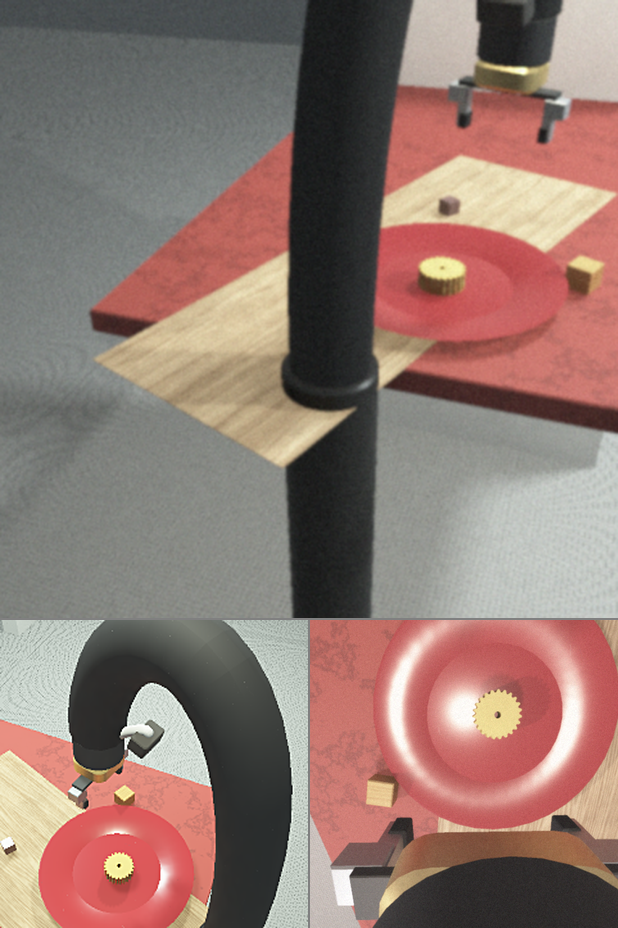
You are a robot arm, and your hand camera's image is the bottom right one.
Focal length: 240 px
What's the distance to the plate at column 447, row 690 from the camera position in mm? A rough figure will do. 267 mm
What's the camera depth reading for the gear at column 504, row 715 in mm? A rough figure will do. 255 mm
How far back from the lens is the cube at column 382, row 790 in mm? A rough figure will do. 268 mm
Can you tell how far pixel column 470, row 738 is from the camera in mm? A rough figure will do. 281 mm
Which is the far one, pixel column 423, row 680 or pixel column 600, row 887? Pixel column 423, row 680
